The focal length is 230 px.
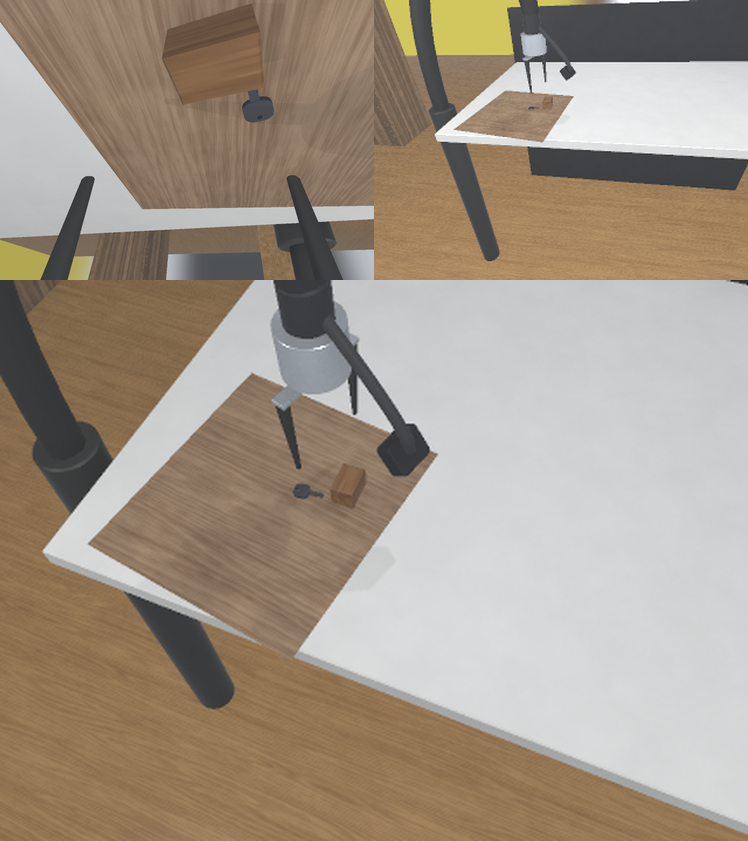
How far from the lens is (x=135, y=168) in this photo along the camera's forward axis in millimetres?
242

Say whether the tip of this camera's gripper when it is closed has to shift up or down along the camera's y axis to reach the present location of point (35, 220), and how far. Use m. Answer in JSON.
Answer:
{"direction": "down", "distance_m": 0.119}

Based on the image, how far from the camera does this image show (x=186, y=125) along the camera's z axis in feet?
0.61

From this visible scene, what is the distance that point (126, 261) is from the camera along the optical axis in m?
1.78

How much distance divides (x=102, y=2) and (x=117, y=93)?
5.9 centimetres

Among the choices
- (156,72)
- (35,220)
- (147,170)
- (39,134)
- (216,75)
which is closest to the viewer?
(216,75)

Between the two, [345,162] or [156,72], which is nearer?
[156,72]

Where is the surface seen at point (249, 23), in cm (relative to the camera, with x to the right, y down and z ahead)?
(2.7, -5.1, 10.2)

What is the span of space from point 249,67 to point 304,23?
4.4 centimetres

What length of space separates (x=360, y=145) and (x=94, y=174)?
0.26 meters

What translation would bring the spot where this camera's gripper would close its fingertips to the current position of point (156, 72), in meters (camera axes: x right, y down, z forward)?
(-0.021, -0.063, 0.026)

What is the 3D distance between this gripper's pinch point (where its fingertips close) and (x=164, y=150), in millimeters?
97

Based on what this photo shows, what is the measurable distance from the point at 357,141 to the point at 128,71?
191mm

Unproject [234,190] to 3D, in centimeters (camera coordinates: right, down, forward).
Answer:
(5.6, 5.9, 27.3)

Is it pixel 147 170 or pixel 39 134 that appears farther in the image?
pixel 147 170

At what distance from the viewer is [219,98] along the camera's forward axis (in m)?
0.16

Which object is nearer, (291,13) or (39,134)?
(291,13)

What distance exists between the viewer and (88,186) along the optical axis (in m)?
0.12

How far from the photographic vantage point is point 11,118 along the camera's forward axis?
189mm

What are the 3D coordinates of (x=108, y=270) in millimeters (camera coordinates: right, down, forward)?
(-604, 1003, 1778)

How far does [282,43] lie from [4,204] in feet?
1.35

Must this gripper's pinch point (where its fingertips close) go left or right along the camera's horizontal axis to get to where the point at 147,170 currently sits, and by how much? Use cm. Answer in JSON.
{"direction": "left", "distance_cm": 4.3}

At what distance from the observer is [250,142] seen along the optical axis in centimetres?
20.1

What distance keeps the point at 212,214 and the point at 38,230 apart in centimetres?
33.8

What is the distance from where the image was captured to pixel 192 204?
313 mm

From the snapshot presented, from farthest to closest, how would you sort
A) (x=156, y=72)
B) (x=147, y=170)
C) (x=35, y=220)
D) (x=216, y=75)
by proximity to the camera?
1. (x=35, y=220)
2. (x=147, y=170)
3. (x=156, y=72)
4. (x=216, y=75)

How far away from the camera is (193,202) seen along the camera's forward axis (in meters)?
0.31
